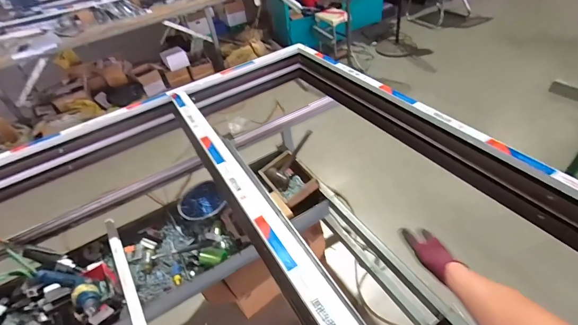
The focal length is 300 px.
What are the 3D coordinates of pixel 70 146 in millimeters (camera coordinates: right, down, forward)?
(-786, -56, 1084)

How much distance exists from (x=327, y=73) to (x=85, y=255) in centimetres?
116.2

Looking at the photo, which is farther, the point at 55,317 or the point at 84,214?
the point at 84,214

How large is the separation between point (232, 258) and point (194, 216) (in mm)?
277

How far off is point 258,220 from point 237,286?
81.2 centimetres

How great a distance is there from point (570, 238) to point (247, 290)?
3.661ft

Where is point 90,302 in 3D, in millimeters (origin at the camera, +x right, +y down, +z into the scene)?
(-587, 415, 894)

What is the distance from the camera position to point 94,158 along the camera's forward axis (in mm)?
1129

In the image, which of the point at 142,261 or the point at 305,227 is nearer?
the point at 142,261

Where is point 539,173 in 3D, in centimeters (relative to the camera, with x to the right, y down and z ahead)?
(56.2, 2.4, 67.9)

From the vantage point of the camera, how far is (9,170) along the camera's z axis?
1018 millimetres

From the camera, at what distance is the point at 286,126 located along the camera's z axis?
1489mm

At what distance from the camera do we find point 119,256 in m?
1.088

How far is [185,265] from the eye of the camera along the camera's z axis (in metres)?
1.112

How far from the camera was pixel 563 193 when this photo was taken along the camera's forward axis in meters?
0.652

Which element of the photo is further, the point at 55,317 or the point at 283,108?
the point at 283,108

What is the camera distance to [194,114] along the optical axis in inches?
40.29

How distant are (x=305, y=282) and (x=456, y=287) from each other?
10.77 inches

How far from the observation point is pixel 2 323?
1.015 meters

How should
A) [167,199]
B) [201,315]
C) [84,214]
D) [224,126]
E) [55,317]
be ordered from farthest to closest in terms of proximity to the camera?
[224,126]
[167,199]
[201,315]
[84,214]
[55,317]

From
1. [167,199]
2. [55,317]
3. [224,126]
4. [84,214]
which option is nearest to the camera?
[55,317]

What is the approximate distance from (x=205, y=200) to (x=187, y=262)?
0.260 m

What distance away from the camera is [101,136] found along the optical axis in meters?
1.122
